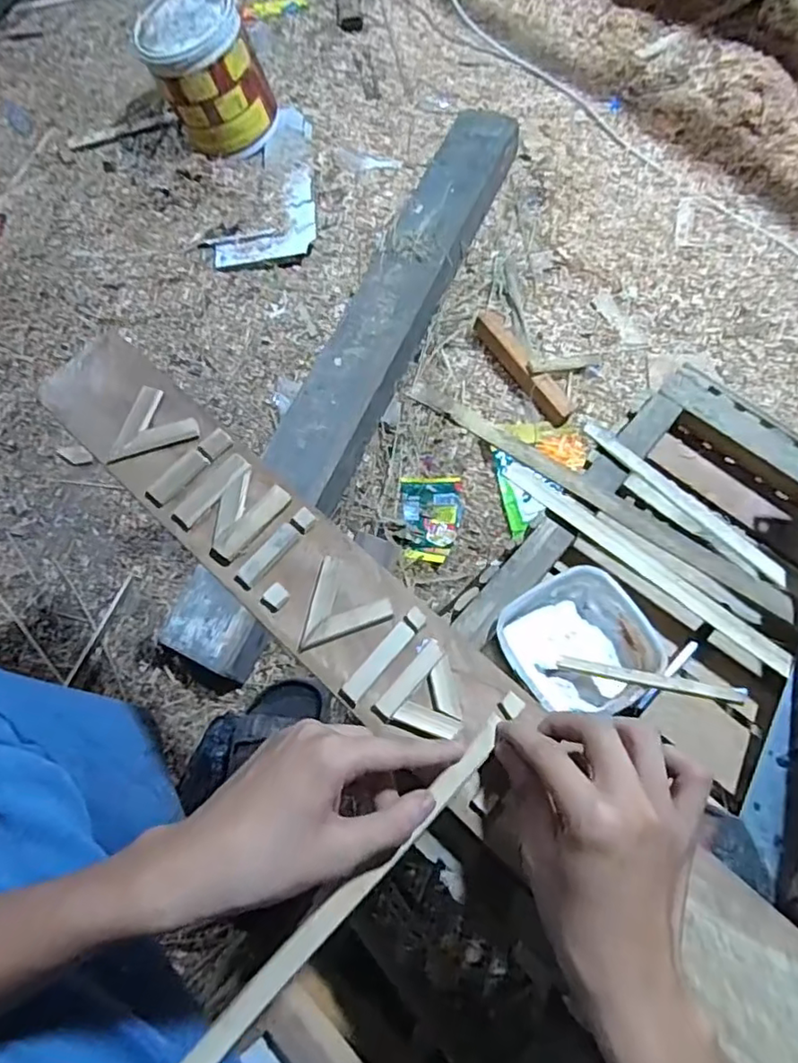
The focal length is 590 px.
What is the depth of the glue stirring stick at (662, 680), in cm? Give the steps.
Edge pixels: (555, 663), (748, 698)
Actual size ≈ 12.8 cm
Size in the image = sqrt((748 - 555)^2 + (698 - 663)^2) = 196 px
Depth = focal length * actual size / size in the image = 590 * 12.8 / 196 = 38.5 cm
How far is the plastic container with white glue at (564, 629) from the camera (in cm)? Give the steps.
Edge pixels: (495, 637), (662, 639)
Actual size ≈ 11.8 cm
Size in the image = sqrt((662 - 495)^2 + (639 - 637)^2) = 167 px
Depth = focal length * actual size / size in the image = 590 * 11.8 / 167 = 41.7 cm
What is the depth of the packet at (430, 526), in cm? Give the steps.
Edge pixels: (431, 478), (432, 564)
Actual size ≈ 12.4 cm
Size in the image = sqrt((432 - 431)^2 + (564 - 478)^2) = 86 px
Depth = focal length * actual size / size in the image = 590 * 12.4 / 86 = 85.1 cm
